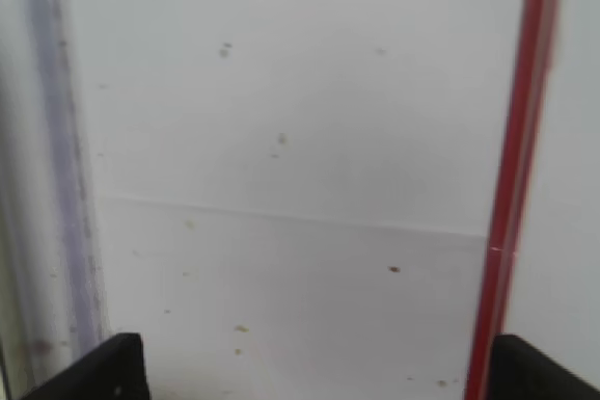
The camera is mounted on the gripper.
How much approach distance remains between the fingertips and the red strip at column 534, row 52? 3.3 in forward.
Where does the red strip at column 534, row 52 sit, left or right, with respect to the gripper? It's right for the red strip at column 534, row 52.
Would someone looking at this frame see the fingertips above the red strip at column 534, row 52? No.
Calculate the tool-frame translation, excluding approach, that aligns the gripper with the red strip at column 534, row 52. Move 2.9 in right and 2.7 in up.
